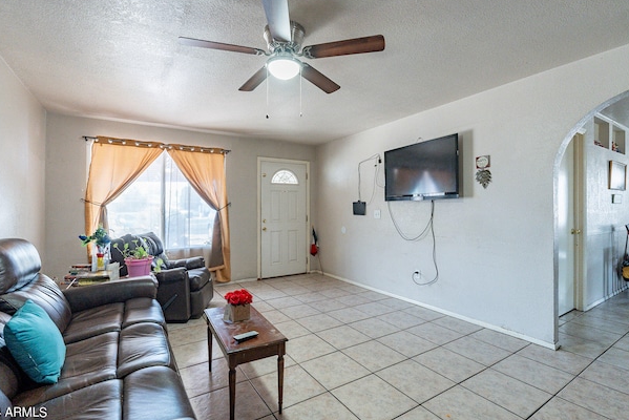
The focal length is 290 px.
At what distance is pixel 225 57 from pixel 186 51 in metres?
0.30

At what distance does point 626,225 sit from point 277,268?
17.3ft

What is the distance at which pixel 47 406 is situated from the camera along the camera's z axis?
47.1 inches

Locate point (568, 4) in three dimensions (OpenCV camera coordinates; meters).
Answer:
(1.58, -1.28, 1.85)

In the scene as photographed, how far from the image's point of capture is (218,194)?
4.82 metres

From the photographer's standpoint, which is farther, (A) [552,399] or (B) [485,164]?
(B) [485,164]

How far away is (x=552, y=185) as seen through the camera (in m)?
2.70

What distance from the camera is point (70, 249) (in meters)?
3.80

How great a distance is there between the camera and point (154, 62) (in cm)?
248

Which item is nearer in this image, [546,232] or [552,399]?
[552,399]

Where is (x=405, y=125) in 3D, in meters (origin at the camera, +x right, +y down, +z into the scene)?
(1.27, -1.18, 4.08)

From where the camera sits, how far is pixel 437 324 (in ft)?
10.7

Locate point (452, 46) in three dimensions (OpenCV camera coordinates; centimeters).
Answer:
(108, -128, 231)

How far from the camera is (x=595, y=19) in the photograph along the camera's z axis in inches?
78.3

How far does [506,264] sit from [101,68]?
4318mm

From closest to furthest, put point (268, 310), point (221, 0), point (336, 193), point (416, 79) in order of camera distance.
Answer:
point (221, 0) < point (416, 79) < point (268, 310) < point (336, 193)

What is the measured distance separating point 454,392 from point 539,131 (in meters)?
2.41

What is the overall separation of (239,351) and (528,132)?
3.16m

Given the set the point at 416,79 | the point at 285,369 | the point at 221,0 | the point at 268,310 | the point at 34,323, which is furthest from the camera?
the point at 268,310

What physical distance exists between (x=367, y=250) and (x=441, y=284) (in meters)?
1.34

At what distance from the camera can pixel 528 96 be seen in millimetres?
2849

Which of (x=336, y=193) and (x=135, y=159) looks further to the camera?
(x=336, y=193)

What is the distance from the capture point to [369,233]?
184 inches
